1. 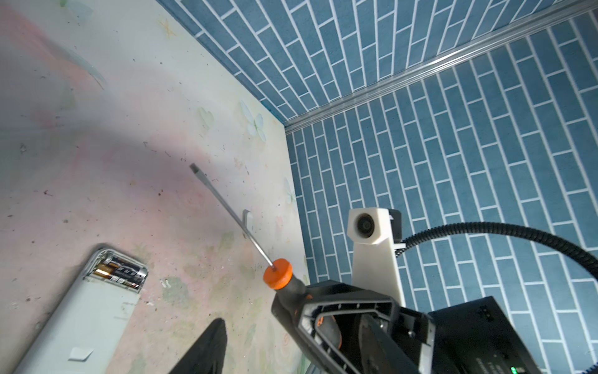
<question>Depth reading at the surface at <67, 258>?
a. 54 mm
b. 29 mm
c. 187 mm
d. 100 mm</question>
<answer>c. 187 mm</answer>
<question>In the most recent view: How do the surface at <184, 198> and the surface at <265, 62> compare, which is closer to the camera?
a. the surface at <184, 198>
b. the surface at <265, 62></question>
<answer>a. the surface at <184, 198></answer>
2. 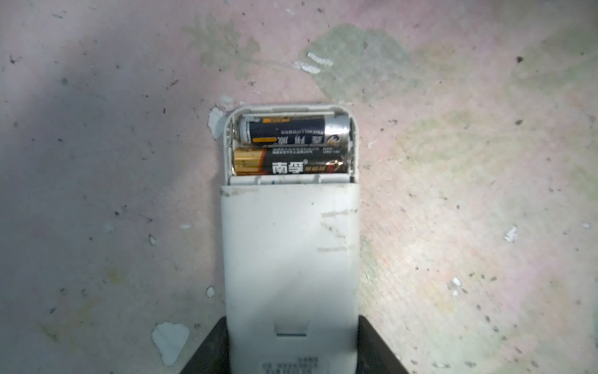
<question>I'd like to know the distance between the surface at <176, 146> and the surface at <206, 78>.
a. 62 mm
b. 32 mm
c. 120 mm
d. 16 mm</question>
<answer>b. 32 mm</answer>
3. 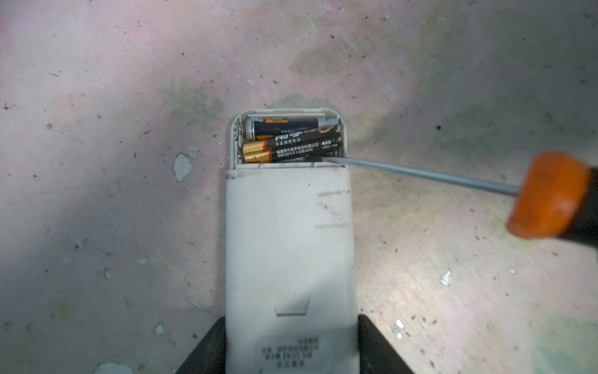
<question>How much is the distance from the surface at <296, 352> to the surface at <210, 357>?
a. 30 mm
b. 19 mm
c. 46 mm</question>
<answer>a. 30 mm</answer>
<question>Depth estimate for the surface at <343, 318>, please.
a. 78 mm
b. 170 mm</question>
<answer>a. 78 mm</answer>
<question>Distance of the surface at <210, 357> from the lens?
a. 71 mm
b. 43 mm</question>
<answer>a. 71 mm</answer>
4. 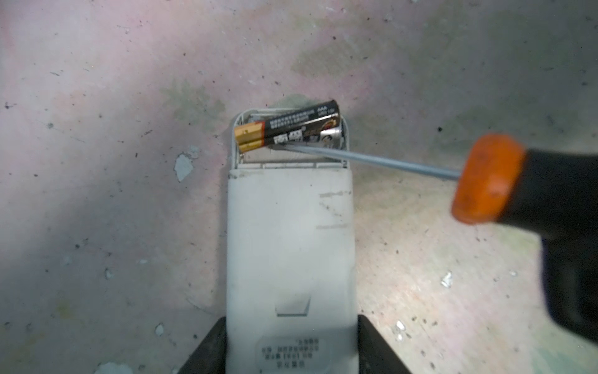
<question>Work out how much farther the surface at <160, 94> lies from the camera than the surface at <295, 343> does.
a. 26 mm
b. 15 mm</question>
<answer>a. 26 mm</answer>
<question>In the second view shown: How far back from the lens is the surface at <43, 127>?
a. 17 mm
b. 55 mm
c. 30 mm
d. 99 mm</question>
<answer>d. 99 mm</answer>
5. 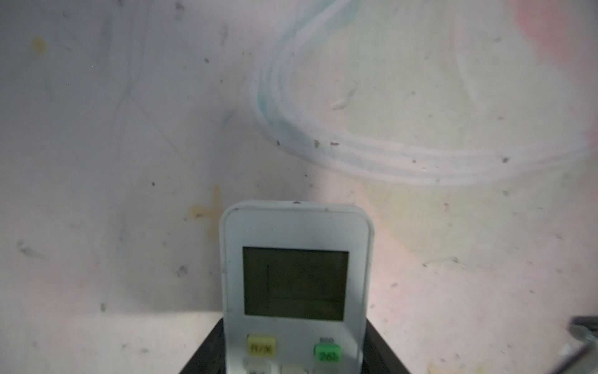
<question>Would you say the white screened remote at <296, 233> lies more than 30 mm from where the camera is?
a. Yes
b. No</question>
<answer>a. Yes</answer>
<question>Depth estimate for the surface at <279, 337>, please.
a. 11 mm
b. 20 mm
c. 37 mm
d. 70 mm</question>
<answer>d. 70 mm</answer>
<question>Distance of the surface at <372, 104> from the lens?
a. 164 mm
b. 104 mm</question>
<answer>b. 104 mm</answer>
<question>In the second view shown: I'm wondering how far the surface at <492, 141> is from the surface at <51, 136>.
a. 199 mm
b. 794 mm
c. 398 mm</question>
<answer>a. 199 mm</answer>
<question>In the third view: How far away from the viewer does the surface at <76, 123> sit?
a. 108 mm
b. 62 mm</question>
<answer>a. 108 mm</answer>
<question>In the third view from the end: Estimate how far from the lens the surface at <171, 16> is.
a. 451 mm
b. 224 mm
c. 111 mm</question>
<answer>c. 111 mm</answer>
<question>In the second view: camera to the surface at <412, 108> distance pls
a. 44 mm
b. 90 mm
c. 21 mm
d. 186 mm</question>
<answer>b. 90 mm</answer>
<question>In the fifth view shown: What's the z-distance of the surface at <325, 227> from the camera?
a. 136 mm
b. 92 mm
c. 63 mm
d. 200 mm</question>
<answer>c. 63 mm</answer>
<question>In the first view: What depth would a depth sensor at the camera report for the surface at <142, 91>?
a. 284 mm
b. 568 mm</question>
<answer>a. 284 mm</answer>
